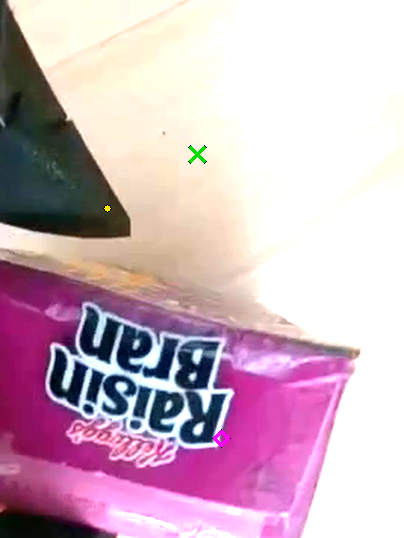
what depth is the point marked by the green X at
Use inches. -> 7.9
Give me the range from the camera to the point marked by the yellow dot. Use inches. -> 3.6
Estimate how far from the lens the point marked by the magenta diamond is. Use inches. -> 3.2
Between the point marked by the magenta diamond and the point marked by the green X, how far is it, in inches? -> 5.5
